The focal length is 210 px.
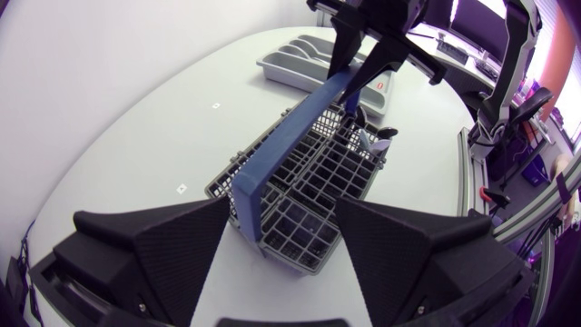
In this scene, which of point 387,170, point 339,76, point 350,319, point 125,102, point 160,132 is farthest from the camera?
point 125,102

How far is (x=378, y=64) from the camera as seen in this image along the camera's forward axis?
0.163 meters

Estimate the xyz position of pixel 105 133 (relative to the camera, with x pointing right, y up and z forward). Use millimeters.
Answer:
(-513, 41, 435)

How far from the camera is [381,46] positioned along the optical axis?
15.6 cm

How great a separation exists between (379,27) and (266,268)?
329mm

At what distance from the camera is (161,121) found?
0.459m

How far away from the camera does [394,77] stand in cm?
60.6

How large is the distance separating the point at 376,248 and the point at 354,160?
18.4 centimetres

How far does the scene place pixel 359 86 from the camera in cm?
17.9

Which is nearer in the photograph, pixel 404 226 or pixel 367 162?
pixel 404 226

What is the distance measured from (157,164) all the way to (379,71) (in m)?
0.424

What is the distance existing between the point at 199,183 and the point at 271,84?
0.332 meters

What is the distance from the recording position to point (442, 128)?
453 millimetres

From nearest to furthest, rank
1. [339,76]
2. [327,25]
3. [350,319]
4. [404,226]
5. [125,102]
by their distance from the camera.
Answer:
1. [404,226]
2. [339,76]
3. [350,319]
4. [125,102]
5. [327,25]

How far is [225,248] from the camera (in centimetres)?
28.1

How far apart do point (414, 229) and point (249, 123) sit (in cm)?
42.5

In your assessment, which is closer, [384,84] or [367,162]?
[367,162]

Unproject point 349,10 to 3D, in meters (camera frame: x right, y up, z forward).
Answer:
(0.066, 0.134, 0.160)

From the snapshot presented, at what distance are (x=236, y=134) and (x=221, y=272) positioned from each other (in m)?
0.275

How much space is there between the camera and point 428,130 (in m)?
0.446

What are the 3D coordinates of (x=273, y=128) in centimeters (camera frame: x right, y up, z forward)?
(-1.1, 2.6, 27.3)

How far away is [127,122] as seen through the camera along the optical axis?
0.463 m

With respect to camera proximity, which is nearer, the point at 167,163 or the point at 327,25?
the point at 167,163
